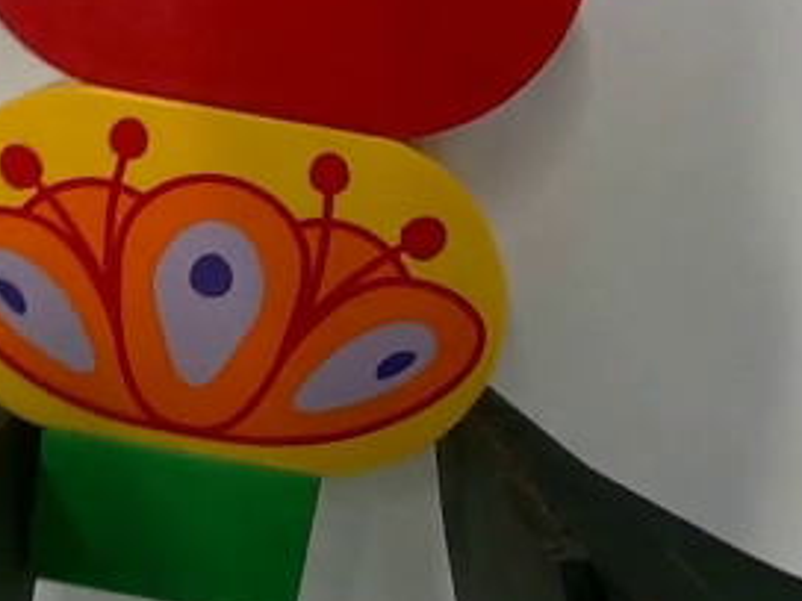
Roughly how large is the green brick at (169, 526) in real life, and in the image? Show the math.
True size ≈ 3.0 cm
Endpoints: (35, 503), (305, 551)
Size in the image = √((305 − 35)² + (551 − 503)²) = 274 px
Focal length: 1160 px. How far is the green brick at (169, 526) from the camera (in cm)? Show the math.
Depth = focal length × true size ÷ size in the image = 1160 × 3.0 ÷ 274 = 12.7 cm
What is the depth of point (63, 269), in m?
0.117
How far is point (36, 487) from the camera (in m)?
0.127
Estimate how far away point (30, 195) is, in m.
0.115
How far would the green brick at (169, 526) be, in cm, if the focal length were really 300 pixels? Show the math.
Depth = focal length × true size ÷ size in the image = 300 × 3.0 ÷ 274 = 3.3 cm
